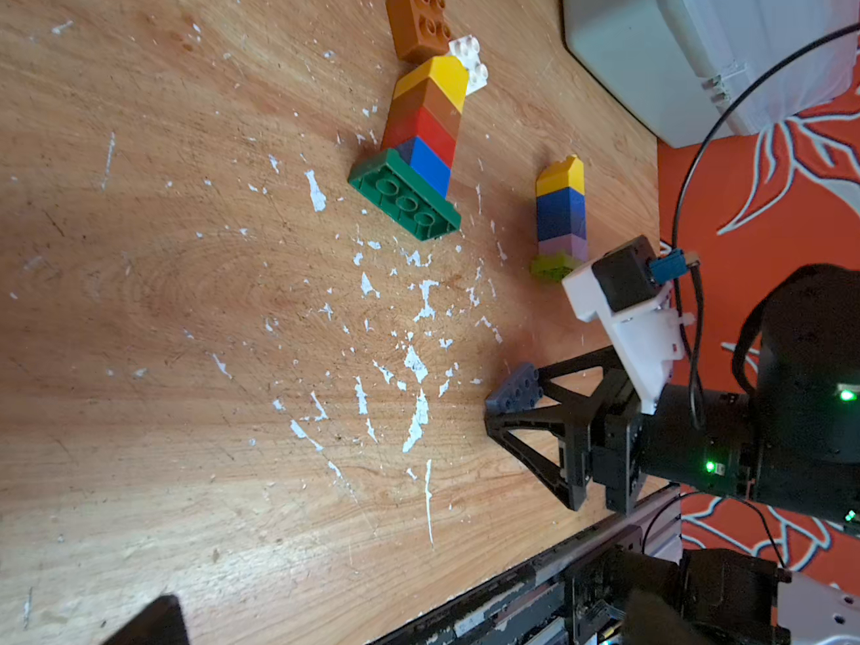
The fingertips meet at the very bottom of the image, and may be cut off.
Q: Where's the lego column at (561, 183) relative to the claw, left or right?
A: right
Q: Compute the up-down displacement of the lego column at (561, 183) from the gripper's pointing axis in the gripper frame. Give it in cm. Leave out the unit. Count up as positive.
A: 4.7
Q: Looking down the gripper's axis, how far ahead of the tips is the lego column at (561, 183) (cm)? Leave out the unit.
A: 34.8
